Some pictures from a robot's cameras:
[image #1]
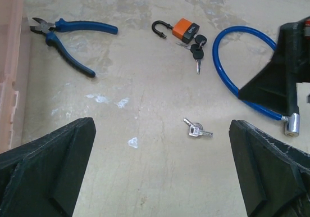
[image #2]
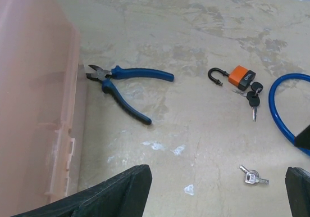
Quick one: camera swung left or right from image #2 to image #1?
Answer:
Right.
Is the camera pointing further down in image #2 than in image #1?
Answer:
No.
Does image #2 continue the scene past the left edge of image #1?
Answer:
Yes.
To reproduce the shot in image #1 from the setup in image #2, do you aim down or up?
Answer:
Down.
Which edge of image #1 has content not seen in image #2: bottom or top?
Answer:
Bottom.
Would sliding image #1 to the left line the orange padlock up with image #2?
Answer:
No.
